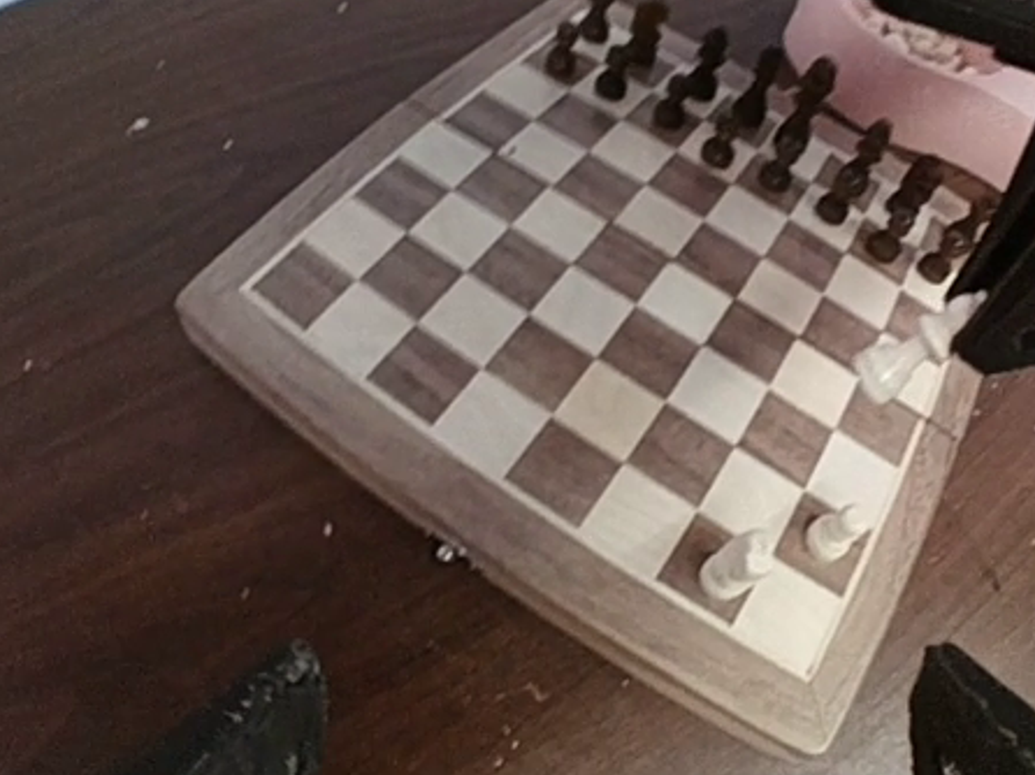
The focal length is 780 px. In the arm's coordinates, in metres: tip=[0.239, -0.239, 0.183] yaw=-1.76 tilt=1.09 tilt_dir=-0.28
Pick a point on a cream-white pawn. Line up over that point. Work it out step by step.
Cream-white pawn: at (831, 534)
Where the gripper would land: (524, 761)
Offset right in the image ≈ 0.101 m
Offset up in the image ≈ 0.077 m
Image right, in the arm's axes = (cos(yaw), sin(yaw)) = (cos(-1.76), sin(-1.76)) = (-0.188, -0.982)
Image up, in the arm's axes = (-sin(yaw), cos(yaw)) = (0.982, -0.188)
Move = offset right × image right + offset up × image up = 0.101 × (-0.188, -0.982) + 0.077 × (0.982, -0.188) = (0.057, -0.114) m
New position = tip + move = (0.239, -0.239) + (0.057, -0.114) = (0.296, -0.353) m
Length of the move = √(0.057² + (-0.114)²) = 0.127 m
Lined up already (within 0.02 m)? 0.127 ≥ 0.02, so no
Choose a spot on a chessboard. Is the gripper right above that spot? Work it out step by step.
Chessboard: at (558, 330)
Where the gripper would land: (524, 761)
Offset right in the image ≈ 0.000 m
Offset up in the image ≈ 0.153 m
Image right, in the arm's axes = (cos(yaw), sin(yaw)) = (cos(-1.76), sin(-1.76)) = (-0.188, -0.982)
Image up, in the arm's axes = (-sin(yaw), cos(yaw)) = (0.982, -0.188)
Move = offset right × image right + offset up × image up = 0.000 × (-0.188, -0.982) + 0.153 × (0.982, -0.188) = (0.150, -0.029) m
New position = tip + move = (0.239, -0.239) + (0.150, -0.029) = (0.389, -0.268) m
Length of the move = √(0.150² + (-0.029)²) = 0.153 m
Lined up (within 0.02 m)? 0.153 ≥ 0.02, so no
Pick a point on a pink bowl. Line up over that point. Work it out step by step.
Pink bowl: at (971, 121)
Where the gripper would land: (524, 761)
Offset right in the image ≈ 0.231 m
Offset up in the image ≈ 0.323 m
Image right, in the arm's axes = (cos(yaw), sin(yaw)) = (cos(-1.76), sin(-1.76)) = (-0.188, -0.982)
Image up, in the arm's axes = (-sin(yaw), cos(yaw)) = (0.982, -0.188)
Move = offset right × image right + offset up × image up = 0.231 × (-0.188, -0.982) + 0.323 × (0.982, -0.188) = (0.274, -0.288) m
New position = tip + move = (0.239, -0.239) + (0.274, -0.288) = (0.513, -0.527) m
Length of the move = √(0.274² + (-0.288)²) = 0.398 m
Lined up already (within 0.02 m)? 0.398 ≥ 0.02, so no
